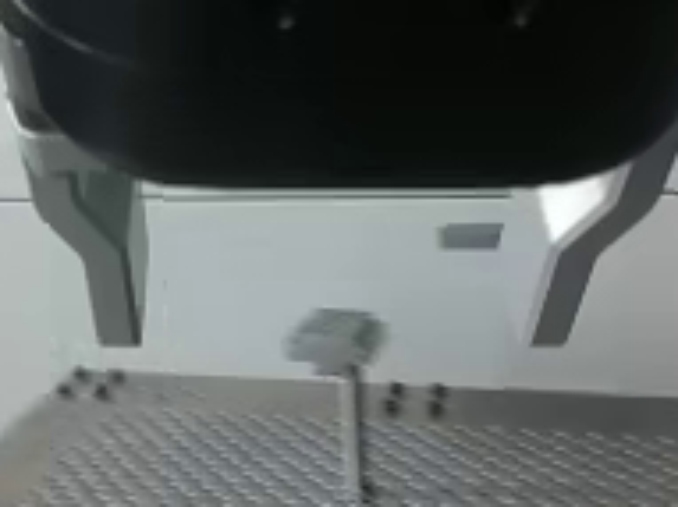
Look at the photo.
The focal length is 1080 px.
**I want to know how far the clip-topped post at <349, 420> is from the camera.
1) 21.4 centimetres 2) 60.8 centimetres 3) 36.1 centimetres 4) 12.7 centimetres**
2) 60.8 centimetres

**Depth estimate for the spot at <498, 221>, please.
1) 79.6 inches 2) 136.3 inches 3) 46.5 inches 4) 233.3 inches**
3) 46.5 inches

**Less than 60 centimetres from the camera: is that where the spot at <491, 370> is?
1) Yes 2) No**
2) No

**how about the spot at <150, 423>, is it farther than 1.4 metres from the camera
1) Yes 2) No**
2) No

